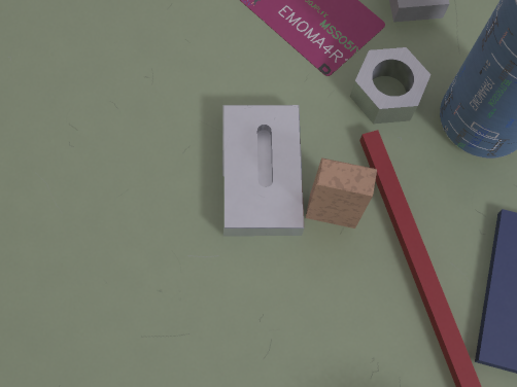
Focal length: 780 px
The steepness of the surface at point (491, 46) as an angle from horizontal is 90°.
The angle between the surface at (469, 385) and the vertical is 89°.
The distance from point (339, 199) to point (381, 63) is 0.10 m.
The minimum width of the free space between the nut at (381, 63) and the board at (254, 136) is 0.03 m.
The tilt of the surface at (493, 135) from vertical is 0°.
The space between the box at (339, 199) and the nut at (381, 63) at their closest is 0.05 m.
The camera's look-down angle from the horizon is 70°.
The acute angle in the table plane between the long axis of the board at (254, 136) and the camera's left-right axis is 89°.
